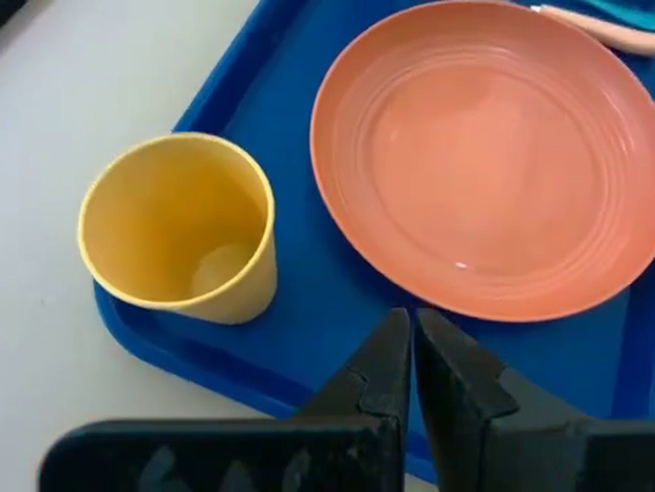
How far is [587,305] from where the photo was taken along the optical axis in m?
0.260

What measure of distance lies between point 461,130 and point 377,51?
8.8 centimetres

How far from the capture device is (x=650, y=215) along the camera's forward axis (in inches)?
10.95

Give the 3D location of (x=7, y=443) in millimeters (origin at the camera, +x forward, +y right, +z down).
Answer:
(281, -190, 118)

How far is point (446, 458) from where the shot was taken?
0.246ft

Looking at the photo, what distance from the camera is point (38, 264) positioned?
0.317 m

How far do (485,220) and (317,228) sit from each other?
0.387ft

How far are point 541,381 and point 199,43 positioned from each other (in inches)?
14.50

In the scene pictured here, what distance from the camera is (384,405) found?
0.060 m

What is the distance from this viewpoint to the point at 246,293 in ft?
0.745

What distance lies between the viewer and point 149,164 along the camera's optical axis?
0.757ft

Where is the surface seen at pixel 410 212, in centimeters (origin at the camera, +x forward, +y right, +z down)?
(30.7, 5.8, -2.3)

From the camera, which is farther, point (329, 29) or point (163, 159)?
point (329, 29)

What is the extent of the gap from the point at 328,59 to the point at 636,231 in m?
0.267

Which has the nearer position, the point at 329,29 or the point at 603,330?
the point at 603,330

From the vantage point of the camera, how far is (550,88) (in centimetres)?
32.6

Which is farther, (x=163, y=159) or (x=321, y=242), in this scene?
(x=321, y=242)
